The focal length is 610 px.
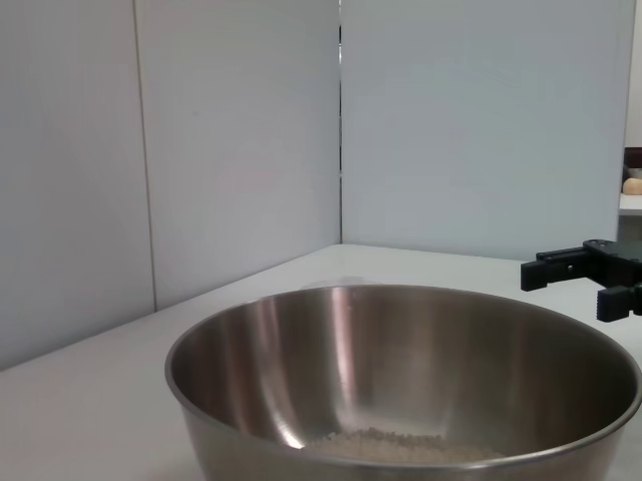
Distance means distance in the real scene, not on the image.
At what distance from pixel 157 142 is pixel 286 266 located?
10.96 inches

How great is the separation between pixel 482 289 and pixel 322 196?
304mm

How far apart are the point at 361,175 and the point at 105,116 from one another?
1.497 feet

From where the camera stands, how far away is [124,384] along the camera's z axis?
48.0 cm

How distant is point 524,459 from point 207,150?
1.822 ft

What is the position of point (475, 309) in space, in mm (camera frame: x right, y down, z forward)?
(102, 42, 387)

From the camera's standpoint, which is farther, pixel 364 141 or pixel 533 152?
pixel 364 141

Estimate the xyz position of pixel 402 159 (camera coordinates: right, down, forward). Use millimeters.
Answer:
(131, -123, 903)

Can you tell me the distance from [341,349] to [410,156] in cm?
54.4

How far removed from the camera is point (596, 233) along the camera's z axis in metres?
0.79

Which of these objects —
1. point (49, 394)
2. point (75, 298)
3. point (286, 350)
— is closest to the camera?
point (286, 350)

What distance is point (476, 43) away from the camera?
81.7 cm

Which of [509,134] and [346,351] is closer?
[346,351]

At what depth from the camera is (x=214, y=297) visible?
70.4 centimetres

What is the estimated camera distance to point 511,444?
353 mm

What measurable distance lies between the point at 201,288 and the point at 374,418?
0.37 meters

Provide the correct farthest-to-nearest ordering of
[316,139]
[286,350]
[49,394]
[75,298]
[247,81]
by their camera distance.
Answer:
[316,139] > [247,81] > [75,298] > [49,394] > [286,350]

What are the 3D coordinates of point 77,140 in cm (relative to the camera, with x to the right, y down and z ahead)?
(-21.1, -9.2, 55.1)

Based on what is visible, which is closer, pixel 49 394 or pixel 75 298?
pixel 49 394

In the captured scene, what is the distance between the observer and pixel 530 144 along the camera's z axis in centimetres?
80.6

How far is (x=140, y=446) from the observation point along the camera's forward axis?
0.39m

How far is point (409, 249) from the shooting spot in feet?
3.04

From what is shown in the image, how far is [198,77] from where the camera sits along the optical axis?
2.198 ft
